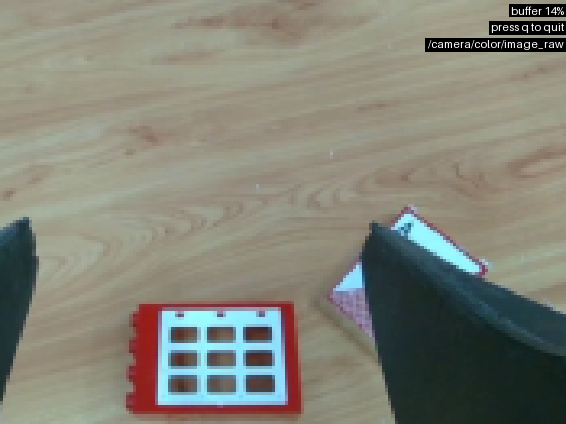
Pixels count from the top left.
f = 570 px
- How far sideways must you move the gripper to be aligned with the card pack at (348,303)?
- Best guess: 9.2 centimeters to the right.
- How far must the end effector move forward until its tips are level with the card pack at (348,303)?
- About 7.7 centimeters.
